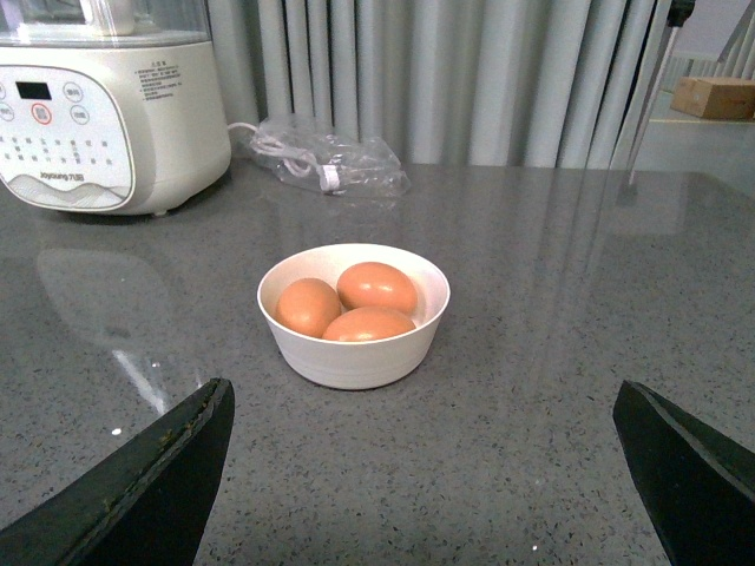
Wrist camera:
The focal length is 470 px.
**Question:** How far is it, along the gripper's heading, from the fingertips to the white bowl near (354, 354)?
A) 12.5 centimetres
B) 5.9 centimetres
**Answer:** A

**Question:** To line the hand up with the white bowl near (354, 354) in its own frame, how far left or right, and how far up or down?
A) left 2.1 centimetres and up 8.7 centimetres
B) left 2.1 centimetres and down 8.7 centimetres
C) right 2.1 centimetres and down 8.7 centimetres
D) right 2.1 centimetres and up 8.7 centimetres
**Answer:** B

